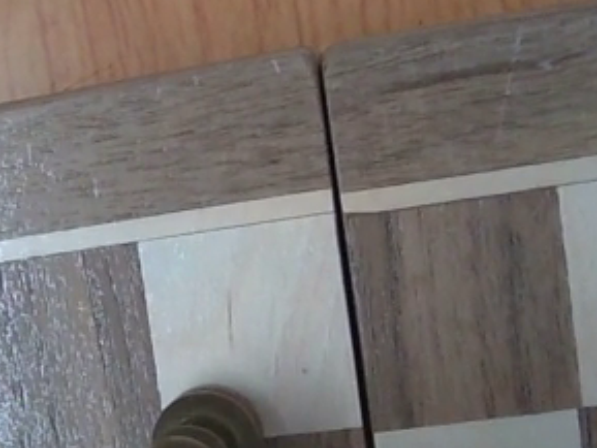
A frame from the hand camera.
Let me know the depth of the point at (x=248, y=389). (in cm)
Close to 11.5 cm.

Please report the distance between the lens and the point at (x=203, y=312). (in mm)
Depth: 116 mm.

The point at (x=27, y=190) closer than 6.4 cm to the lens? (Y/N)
N.

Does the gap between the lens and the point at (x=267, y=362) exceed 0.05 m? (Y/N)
Y.

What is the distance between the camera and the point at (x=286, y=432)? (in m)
It's roughly 0.115 m from the lens.

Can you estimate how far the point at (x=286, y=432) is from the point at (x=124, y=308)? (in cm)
Around 3.0 cm.

